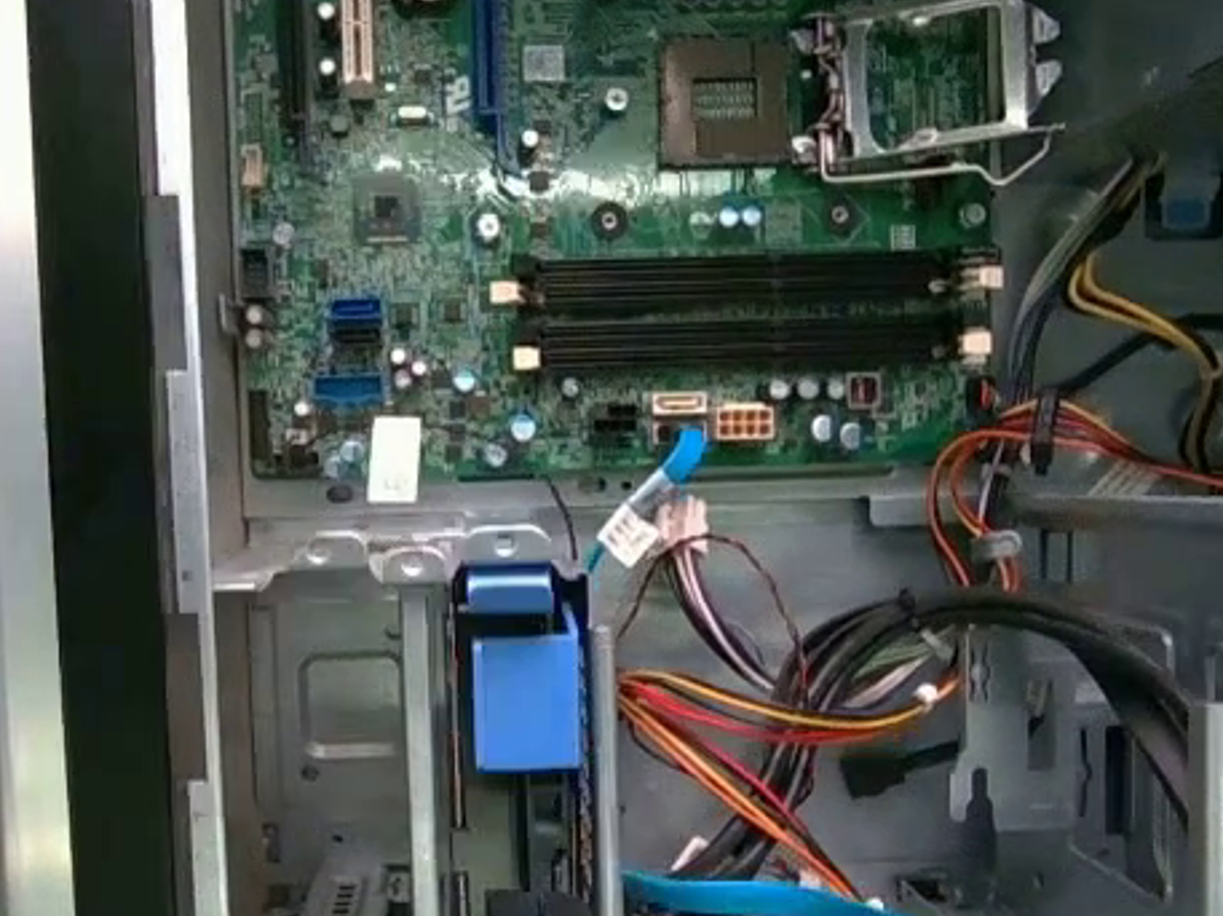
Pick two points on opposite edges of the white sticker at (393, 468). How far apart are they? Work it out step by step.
Physical size ≈ 2.4 cm
Opposite edges: (391, 501), (398, 415)
Size in the image = √((398 - 391)² + (501 - 415)²) = 86 px
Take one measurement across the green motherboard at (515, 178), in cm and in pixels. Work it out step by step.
Physical size ≈ 23.8 cm
Opposite edges: (236, 178), (980, 178)
Size in the image = 980 - 236 = 744 px
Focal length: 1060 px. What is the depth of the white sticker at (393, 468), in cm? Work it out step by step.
Depth = focal length · physical size / size in the image = 1060 · 2.4 / 86 = 29.6 cm
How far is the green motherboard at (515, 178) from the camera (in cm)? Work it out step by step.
Depth = focal length · physical size / size in the image = 1060 · 23.8 / 744 = 33.9 cm
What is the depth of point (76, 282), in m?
0.186
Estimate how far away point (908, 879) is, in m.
0.365
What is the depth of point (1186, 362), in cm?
35.2
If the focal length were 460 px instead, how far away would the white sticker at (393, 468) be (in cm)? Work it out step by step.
Depth = focal length · physical size / size in the image = 460 · 2.4 / 86 = 12.8 cm
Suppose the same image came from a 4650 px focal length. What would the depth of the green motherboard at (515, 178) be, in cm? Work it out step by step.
Depth = focal length · physical size / size in the image = 4650 · 23.8 / 744 = 148.8 cm
